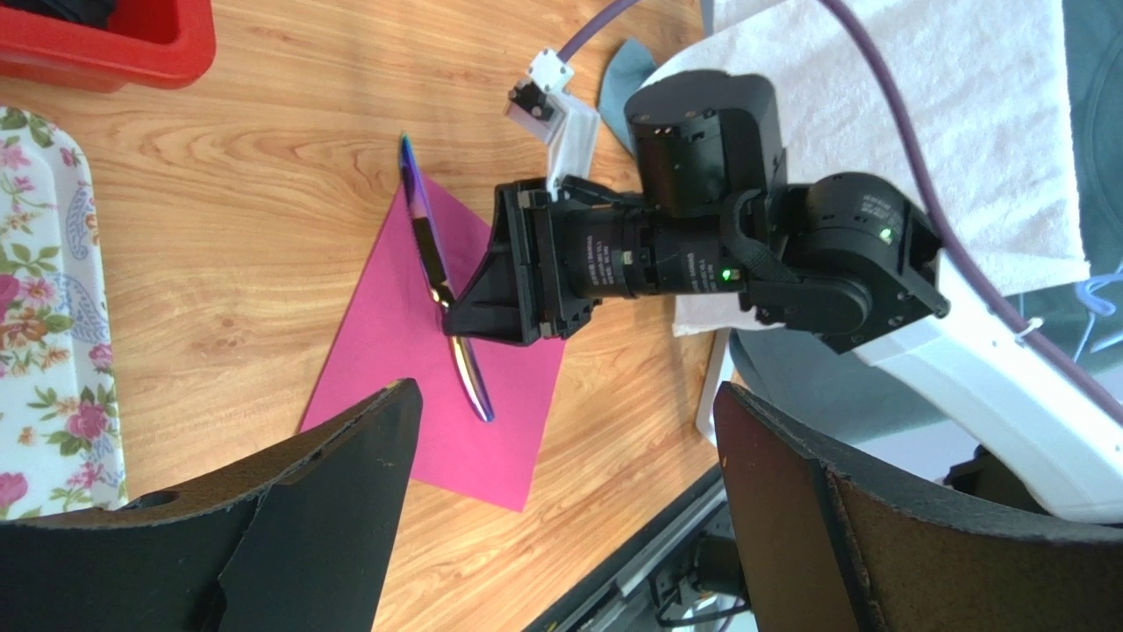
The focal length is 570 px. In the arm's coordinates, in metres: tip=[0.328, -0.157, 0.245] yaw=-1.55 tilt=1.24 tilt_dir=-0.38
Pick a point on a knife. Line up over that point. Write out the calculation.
Knife: pixel (442, 292)
Where the gripper would land: (231, 405)
Offset right in the image: about 0.128 m
Offset up in the image: about 0.085 m
Image right, in the arm's axes = (cos(yaw), sin(yaw)) = (cos(-1.55), sin(-1.55)) = (0.021, -1.000)
Image up, in the arm's axes = (-sin(yaw), cos(yaw)) = (1.000, 0.021)
Move = offset right * image right + offset up * image up = 0.128 * (0.021, -1.000) + 0.085 * (1.000, 0.021) = (0.088, -0.126) m
Target = tip + move = (0.328, -0.157) + (0.088, -0.126) = (0.416, -0.283) m
Length of the move = sqrt(0.088^2 + (-0.126)^2) = 0.154 m
Lined up to begin with (within 0.02 m)? 0.154 >= 0.02, so no
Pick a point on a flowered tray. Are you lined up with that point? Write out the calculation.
Flowered tray: pixel (60, 427)
Where the gripper would land: (231, 405)
Offset right in the image: about -0.069 m
Offset up in the image: about -0.012 m
Image right, in the arm's axes = (cos(yaw), sin(yaw)) = (cos(-1.55), sin(-1.55)) = (0.021, -1.000)
Image up, in the arm's axes = (-sin(yaw), cos(yaw)) = (1.000, 0.021)
Move = offset right * image right + offset up * image up = -0.069 * (0.021, -1.000) + (-0.012) * (1.000, 0.021) = (-0.013, 0.069) m
Target = tip + move = (0.328, -0.157) + (-0.013, 0.069) = (0.315, -0.088) m
Length of the move = sqrt((-0.013)^2 + 0.069^2) = 0.070 m
Lined up (within 0.02 m)? 0.070 >= 0.02, so no
